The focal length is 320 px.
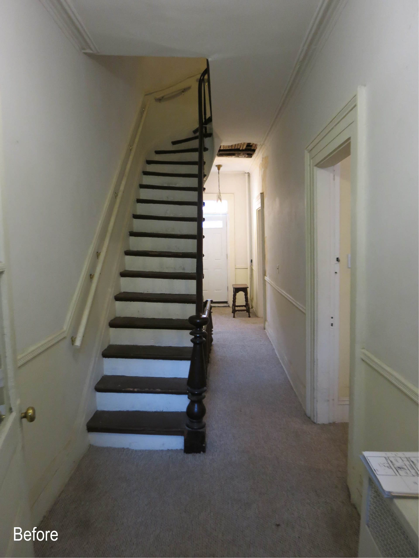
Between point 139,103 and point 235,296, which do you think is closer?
point 139,103

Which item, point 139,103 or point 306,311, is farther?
point 139,103

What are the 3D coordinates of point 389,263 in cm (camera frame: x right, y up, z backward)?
(70, 6, -124)

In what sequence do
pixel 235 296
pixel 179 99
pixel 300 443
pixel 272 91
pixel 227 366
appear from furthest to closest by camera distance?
1. pixel 235 296
2. pixel 179 99
3. pixel 227 366
4. pixel 272 91
5. pixel 300 443

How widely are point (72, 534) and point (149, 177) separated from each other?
11.5 feet

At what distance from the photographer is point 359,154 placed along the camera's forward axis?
56.8 inches

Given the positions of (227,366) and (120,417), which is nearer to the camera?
(120,417)

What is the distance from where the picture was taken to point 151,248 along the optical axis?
132 inches

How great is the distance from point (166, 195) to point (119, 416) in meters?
2.56

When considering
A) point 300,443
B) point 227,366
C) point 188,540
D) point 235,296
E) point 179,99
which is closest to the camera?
point 188,540

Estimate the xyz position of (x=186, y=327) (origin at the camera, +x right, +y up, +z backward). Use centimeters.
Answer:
(-18, -38, -253)

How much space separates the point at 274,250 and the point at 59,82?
2.76m

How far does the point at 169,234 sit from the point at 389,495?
2.83 metres

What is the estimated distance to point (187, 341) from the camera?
2607 millimetres

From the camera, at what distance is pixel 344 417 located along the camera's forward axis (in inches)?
93.7

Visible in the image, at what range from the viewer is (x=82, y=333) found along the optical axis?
1.94m

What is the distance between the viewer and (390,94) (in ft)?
3.94

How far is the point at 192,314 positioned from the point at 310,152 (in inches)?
61.8

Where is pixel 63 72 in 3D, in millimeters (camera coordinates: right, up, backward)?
(-836, 1184, -1833)

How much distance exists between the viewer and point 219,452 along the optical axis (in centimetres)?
204

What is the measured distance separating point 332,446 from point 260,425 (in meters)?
0.51

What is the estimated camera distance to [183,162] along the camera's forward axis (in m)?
4.20

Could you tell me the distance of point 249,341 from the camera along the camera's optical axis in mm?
4367
